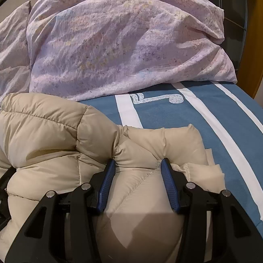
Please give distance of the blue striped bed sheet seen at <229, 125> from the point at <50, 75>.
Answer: 14.7 inches
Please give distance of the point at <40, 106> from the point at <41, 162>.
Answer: 1.8 inches
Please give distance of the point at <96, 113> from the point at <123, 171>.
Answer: 2.2 inches
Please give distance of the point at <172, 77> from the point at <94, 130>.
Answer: 8.1 inches
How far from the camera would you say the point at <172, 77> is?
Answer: 9.1 inches
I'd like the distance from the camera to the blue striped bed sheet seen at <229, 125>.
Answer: 6.6 inches
